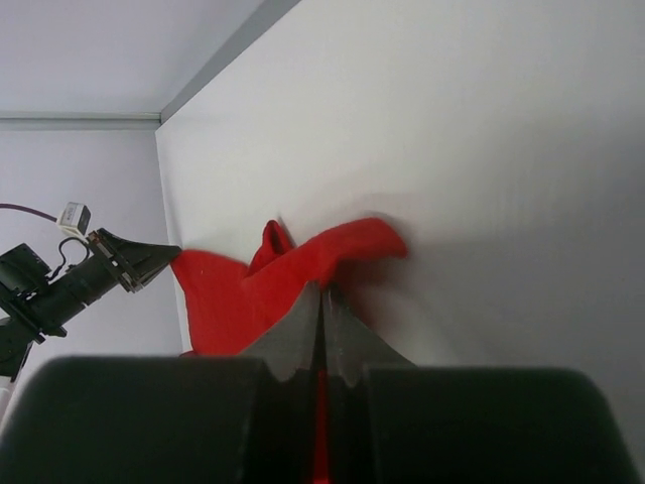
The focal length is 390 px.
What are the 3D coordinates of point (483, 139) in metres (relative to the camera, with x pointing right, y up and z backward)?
(0.045, 0.029, -0.110)

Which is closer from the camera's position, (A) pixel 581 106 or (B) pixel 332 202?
(A) pixel 581 106

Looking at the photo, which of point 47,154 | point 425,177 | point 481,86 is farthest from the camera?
point 47,154

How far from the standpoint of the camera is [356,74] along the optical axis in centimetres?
16.1

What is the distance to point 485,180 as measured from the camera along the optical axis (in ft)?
0.363

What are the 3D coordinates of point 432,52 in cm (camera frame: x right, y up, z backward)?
(3.4, 5.9, -12.3)

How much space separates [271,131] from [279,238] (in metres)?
0.067

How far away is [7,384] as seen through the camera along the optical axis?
1.662ft

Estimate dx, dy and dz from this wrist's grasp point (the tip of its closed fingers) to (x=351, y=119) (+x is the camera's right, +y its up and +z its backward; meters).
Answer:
(0.013, 0.069, -0.018)

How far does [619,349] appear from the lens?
85mm

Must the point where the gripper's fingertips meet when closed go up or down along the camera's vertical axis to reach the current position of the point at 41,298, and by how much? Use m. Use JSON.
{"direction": "down", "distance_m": 0.063}

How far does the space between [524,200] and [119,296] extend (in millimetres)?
885

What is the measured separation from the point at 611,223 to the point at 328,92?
0.133 meters

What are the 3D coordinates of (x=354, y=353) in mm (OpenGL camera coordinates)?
(6, -23, -79)

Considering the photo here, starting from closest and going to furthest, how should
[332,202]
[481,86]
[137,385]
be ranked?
[137,385]
[481,86]
[332,202]

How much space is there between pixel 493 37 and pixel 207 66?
38.2 cm

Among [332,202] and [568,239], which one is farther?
[332,202]

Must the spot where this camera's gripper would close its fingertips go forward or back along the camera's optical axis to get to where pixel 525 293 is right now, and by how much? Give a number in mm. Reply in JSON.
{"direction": "back", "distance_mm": 46}

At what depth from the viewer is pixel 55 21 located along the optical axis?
0.989ft

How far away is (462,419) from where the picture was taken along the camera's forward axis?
0.098 ft

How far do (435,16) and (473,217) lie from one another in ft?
0.208

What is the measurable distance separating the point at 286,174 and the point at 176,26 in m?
0.189

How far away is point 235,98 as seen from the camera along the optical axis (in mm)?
302

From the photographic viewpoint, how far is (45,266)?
1.782ft

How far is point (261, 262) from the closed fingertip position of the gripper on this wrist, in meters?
0.123

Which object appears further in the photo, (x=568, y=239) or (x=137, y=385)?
(x=568, y=239)

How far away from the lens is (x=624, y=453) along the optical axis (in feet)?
0.095
